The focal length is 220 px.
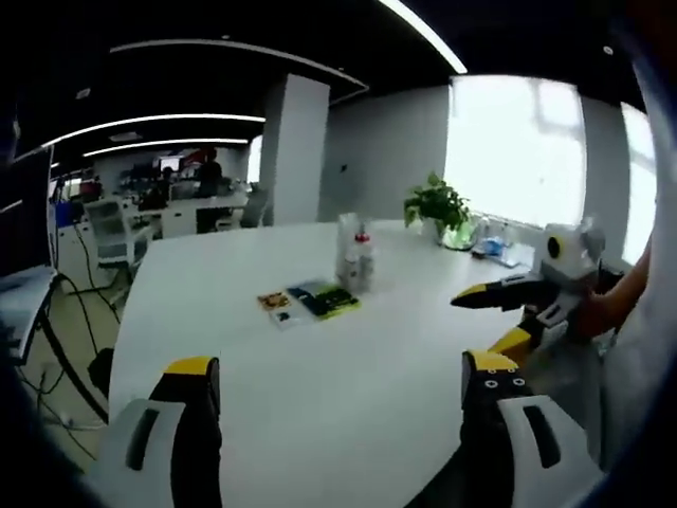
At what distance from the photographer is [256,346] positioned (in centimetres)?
32.5

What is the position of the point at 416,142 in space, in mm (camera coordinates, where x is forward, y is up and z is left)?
(2581, 1467, -970)

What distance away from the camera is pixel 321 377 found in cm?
28.2

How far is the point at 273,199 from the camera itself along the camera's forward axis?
2805mm

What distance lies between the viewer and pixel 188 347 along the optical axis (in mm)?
284

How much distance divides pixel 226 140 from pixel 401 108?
4.571 metres

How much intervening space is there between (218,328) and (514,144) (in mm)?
2796

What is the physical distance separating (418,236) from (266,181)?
2.427 meters

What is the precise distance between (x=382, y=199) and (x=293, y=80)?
7.075ft

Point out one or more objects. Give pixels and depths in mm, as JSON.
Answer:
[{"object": "potted plant", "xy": [436, 207], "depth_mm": 1128}, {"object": "white table", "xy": [317, 359], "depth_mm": 317}, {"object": "tall white tube", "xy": [346, 249], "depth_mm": 514}]

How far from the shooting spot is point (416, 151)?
2.615 metres

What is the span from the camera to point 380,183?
10.229ft

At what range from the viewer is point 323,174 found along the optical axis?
13.064ft

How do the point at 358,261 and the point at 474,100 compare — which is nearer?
the point at 358,261

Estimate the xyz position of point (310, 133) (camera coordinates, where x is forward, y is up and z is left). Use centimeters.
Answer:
(278.2, 166.6, 44.3)

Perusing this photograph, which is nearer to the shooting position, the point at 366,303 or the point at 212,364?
the point at 212,364

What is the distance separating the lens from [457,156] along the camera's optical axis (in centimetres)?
222.6
